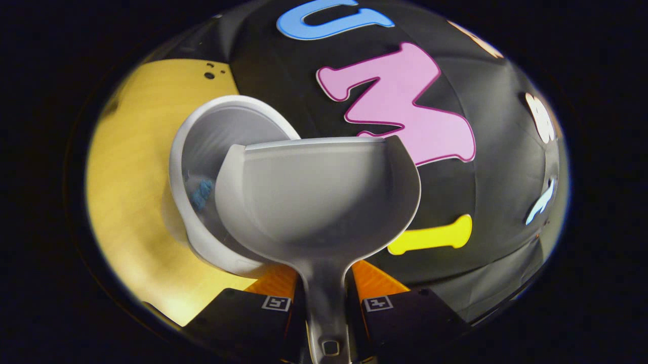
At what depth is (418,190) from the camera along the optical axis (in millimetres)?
139

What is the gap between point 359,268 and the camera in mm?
110

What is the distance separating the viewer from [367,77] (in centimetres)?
26.8

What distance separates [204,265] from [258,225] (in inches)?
8.70

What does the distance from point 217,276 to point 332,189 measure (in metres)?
0.312

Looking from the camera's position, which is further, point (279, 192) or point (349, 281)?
point (279, 192)

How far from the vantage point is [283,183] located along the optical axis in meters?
0.168

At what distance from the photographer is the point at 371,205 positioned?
164 millimetres

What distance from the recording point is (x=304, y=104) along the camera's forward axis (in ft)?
1.161

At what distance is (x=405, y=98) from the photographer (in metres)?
0.261

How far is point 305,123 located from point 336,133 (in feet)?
0.283

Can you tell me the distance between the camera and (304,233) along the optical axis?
0.155 m

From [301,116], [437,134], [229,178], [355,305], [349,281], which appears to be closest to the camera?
[355,305]

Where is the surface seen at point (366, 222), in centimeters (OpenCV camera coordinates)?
(4.2, 4.2, 15.8)

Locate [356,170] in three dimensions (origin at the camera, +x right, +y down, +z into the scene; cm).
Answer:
(3.4, -2.0, 17.2)

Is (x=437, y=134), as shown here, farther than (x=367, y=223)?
Yes

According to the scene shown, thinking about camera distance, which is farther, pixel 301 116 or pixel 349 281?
pixel 301 116

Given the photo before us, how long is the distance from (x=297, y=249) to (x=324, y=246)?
2.6cm

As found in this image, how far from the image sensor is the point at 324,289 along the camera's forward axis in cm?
9.2

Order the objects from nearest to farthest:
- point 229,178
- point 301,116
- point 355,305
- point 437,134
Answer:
point 355,305
point 229,178
point 437,134
point 301,116

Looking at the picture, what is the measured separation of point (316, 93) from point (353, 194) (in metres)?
0.312

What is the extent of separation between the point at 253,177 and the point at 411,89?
0.348 metres

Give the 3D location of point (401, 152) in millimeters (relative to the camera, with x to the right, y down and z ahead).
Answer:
(87, -43, 167)
